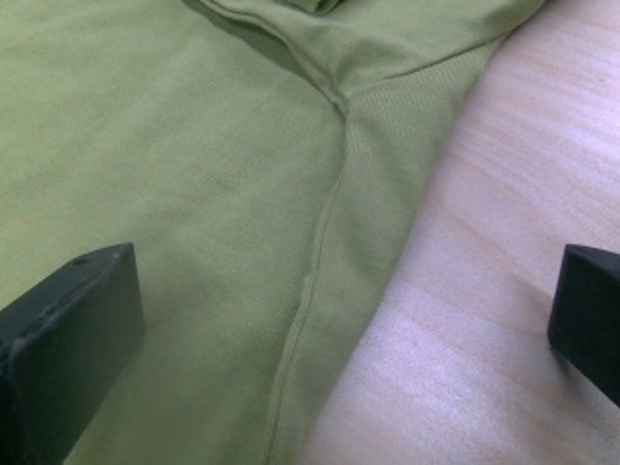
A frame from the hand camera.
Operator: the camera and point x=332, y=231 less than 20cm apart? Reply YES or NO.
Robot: YES
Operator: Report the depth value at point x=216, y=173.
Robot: Measured from the camera, point x=216, y=173 is 11.5cm away.
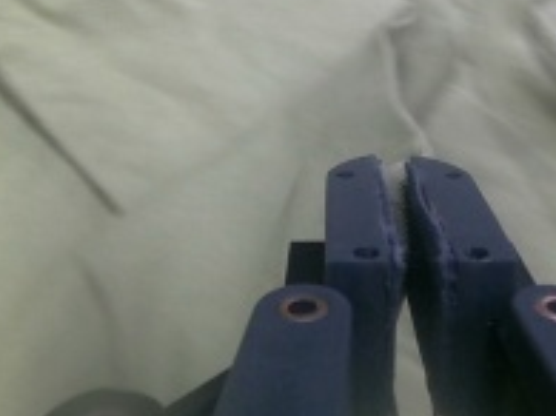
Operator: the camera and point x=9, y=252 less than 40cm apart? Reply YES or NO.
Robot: YES
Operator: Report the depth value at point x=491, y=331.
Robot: Measured from the camera, point x=491, y=331 is 7.8cm away.
